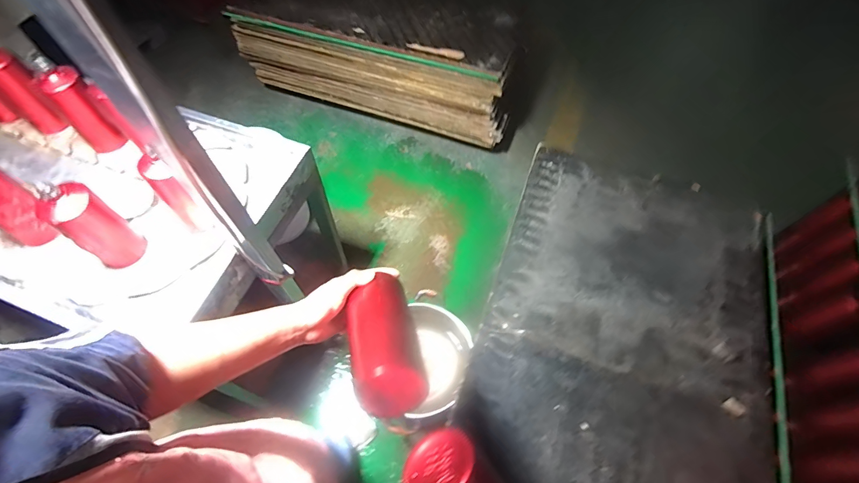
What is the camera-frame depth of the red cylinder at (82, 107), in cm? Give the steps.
Opposite edges: (49, 70), (119, 149)
True size parallel to the image plane ≈ 23.1 cm
Size in pixels = √((119 − 49)² + (149 − 70)²) = 106 px
Focal length ≈ 400 px
Depth = focal length × true size / size in pixels = 400 × 23.1 / 106 = 87.2 cm
